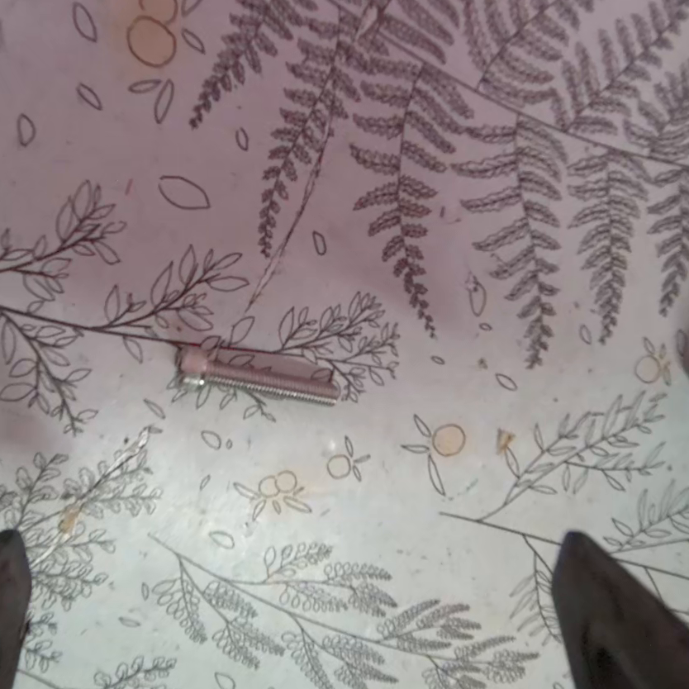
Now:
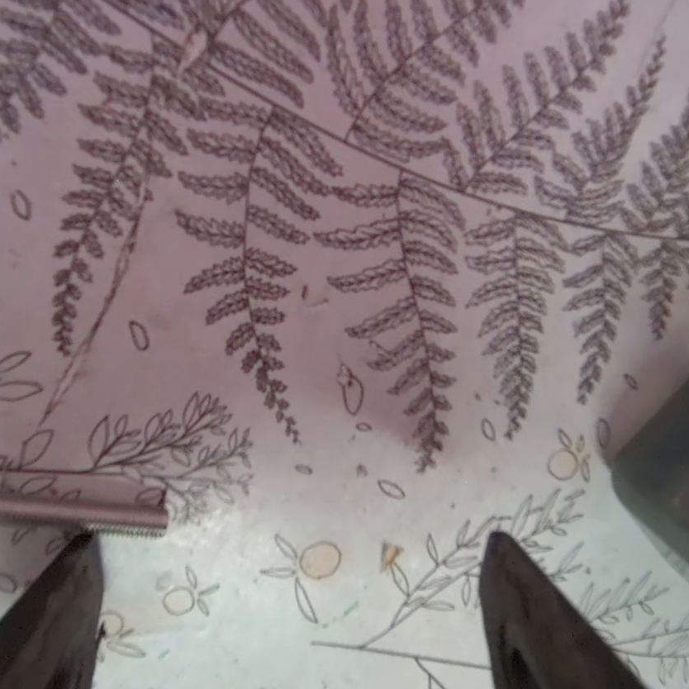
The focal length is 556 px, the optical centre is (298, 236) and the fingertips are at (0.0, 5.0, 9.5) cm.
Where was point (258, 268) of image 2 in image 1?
[408, 192]
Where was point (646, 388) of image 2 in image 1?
out of view
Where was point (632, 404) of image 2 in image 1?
out of view
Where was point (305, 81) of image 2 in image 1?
[447, 43]
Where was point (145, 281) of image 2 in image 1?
[326, 200]
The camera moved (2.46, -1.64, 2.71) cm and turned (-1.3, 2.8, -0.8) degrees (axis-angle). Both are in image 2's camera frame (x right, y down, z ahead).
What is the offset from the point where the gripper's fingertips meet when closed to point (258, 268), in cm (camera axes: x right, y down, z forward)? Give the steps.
Match in image 1: (408, 192)
Lens distortion: small
Corrected for the turn = (408, 192) rotated by (1.3, -2.8, 0.8) degrees = (381, 181)
Shift in x = 381 − 258 = 123 px
Pixels from centre = 381 − 298 = 83 px
Depth = (focal length × move right − pixels from centre × move ahead) / shift = (556 × 2.46 − 83 × 2.71) / 123 = (1367.76 − 224.93) / 123 = 1142.83 / 123 = 9.3 cm
Right of the camera = (x − centre x) × depth / focal length = (258 − 298) × 9.3 / 556 = -0.7 cm
Down from the camera = (y − centre y) × depth / focal length = (268 − 236) × 9.3 / 556 = 0.5 cm
Offset = (right, down, depth) − fingertips = (-0.7, 0.5, 9.3) − (0.0, 5.0, 9.5) = (-0.7, -4.5, -0.2) cm
Would closing now pinch that exact spot? no
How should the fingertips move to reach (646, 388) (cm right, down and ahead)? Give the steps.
Match in image 1: out of view, so can't triangulate
Depth ≈ 12.1 cm
Right of the camera ≈ 7.6 cm
Down from the camera ≈ 3.1 cm
Offset = (right, down, depth) − fingertips = (7.6, 3.1, 12.1) − (0.0, 5.0, 9.5) = (7.6, -1.9, 2.6) cm
Would closing now pinch that exact spot? no
